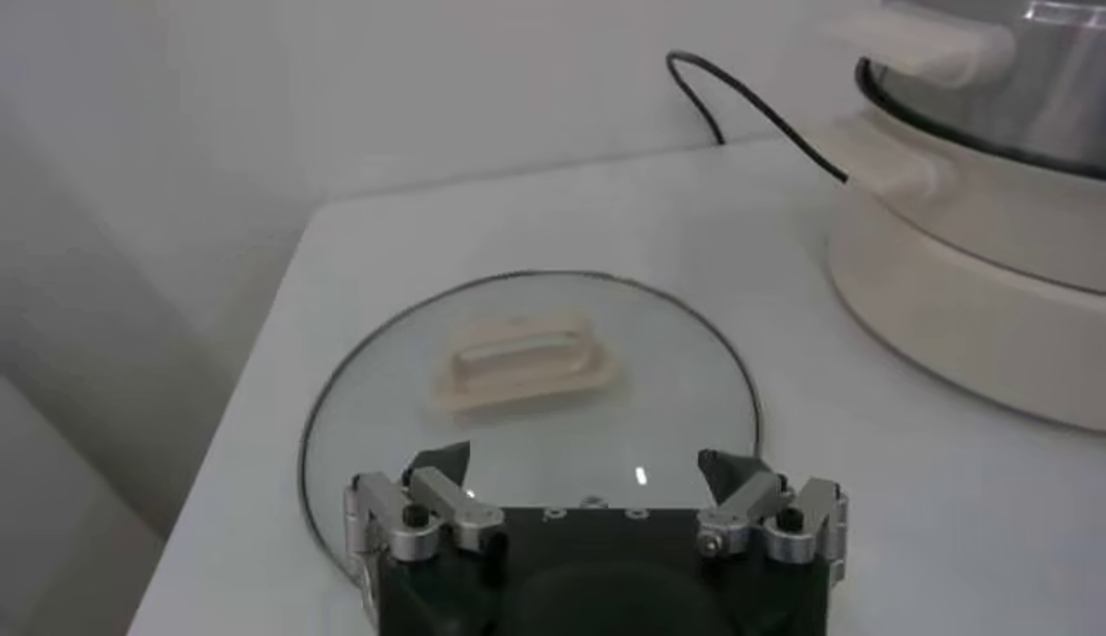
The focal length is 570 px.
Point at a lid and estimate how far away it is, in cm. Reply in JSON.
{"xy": [565, 370], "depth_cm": 33.1}
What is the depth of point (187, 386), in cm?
73.2
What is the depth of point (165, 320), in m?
0.669
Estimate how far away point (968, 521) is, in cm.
27.8
